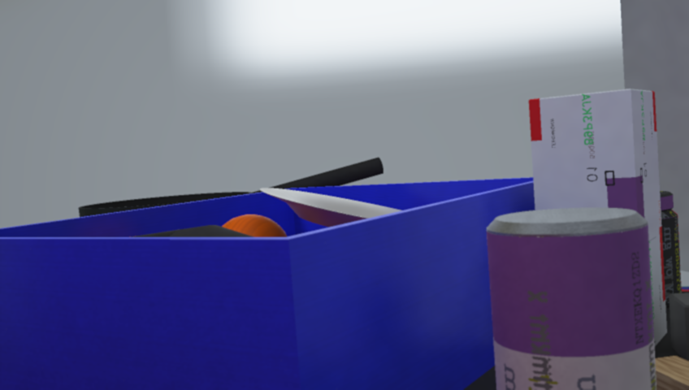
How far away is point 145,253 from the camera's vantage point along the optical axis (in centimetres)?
37.2

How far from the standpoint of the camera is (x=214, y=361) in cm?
35.3

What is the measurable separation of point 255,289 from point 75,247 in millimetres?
125

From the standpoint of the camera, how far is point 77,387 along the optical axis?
1.351 feet

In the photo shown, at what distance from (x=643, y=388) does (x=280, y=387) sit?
0.153m

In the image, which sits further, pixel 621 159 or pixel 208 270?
pixel 621 159

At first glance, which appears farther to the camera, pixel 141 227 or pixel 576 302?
pixel 141 227

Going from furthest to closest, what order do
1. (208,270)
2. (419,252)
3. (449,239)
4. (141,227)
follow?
(141,227) > (449,239) > (419,252) > (208,270)

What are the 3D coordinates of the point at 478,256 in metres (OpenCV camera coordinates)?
(0.090, 0.041, 0.496)

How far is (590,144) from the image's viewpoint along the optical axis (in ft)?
1.677

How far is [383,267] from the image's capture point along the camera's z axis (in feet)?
1.279

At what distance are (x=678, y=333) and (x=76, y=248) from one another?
1.278 ft

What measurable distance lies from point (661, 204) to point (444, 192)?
192 millimetres

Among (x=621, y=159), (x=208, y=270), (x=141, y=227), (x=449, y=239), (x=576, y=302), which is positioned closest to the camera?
(x=576, y=302)

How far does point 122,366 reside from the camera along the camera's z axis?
390 millimetres

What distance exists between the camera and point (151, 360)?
0.377 meters

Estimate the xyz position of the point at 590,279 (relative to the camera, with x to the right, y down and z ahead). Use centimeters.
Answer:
(9.5, 3.2, 28.5)

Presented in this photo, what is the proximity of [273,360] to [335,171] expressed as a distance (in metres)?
0.593

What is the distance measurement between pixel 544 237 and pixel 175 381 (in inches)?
7.73

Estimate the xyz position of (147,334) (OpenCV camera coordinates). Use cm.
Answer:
(-10.0, 7.1, 37.7)

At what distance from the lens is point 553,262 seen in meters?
0.288

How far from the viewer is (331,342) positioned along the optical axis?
13.66 inches
